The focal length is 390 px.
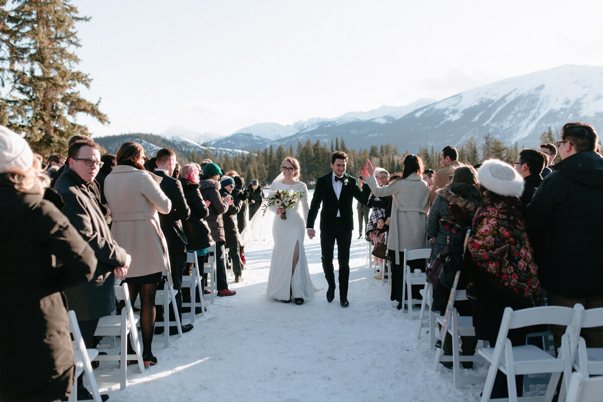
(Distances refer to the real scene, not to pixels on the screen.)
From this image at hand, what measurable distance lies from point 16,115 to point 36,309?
2224 centimetres

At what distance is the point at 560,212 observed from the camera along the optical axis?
343 cm

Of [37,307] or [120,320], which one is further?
[120,320]

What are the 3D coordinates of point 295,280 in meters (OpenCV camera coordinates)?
(-0.10, 1.42, 6.98)

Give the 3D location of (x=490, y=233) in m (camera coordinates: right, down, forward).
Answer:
(1.67, 0.29, 3.43)

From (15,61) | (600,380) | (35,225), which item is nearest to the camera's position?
(600,380)

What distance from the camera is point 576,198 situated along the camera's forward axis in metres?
3.35

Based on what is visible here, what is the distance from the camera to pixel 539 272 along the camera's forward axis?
12.0 ft

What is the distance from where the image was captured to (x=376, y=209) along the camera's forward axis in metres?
8.33

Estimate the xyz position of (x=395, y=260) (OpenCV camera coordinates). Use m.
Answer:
(1.57, 0.99, 6.46)

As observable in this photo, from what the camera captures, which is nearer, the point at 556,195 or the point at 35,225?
the point at 35,225

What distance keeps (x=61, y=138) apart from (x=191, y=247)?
19165 mm

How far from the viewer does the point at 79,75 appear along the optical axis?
23.3 m

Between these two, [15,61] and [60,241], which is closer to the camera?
[60,241]

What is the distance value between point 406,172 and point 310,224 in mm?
1896

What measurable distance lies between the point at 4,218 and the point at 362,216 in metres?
13.0

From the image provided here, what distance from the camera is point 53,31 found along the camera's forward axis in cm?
2236

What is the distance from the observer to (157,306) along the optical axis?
5652 mm

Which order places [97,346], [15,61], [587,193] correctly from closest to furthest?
1. [587,193]
2. [97,346]
3. [15,61]

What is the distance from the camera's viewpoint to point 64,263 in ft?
8.14

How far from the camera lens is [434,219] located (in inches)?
200

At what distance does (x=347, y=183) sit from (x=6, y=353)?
17.2ft

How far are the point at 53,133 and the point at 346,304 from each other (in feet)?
69.7
